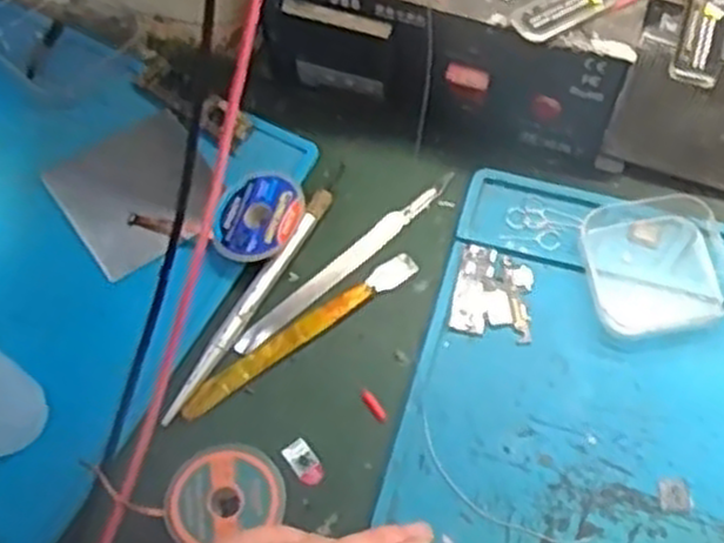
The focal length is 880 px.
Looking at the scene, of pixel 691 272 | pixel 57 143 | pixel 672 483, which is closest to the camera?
pixel 672 483

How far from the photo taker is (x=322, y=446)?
1.229 ft

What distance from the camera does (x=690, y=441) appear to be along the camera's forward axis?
1.176 ft

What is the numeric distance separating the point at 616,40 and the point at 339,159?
0.479 feet

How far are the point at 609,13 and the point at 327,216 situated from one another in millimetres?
155

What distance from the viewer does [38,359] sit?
1.279ft

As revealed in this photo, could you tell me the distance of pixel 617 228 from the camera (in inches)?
15.74

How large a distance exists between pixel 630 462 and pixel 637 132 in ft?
0.487

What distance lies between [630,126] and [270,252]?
0.171m

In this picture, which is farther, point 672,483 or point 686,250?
point 686,250

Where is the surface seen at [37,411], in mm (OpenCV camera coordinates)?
(-131, 58, 373)

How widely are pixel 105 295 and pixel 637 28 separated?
0.256 metres

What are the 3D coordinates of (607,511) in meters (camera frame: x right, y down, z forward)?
(0.101, 0.100, 0.349)

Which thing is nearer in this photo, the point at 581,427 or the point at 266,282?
the point at 581,427

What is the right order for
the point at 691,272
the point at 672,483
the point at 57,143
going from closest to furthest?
the point at 672,483
the point at 691,272
the point at 57,143

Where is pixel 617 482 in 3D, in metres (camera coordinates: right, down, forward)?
(0.107, 0.089, 0.354)

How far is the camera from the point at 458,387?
37.8 cm

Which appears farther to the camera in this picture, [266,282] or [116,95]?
[116,95]

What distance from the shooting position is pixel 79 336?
39.6cm

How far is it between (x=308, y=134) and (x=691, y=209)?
18.8cm

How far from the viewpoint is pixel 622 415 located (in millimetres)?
367

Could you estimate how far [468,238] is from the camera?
407 millimetres

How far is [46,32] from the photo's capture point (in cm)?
46.5
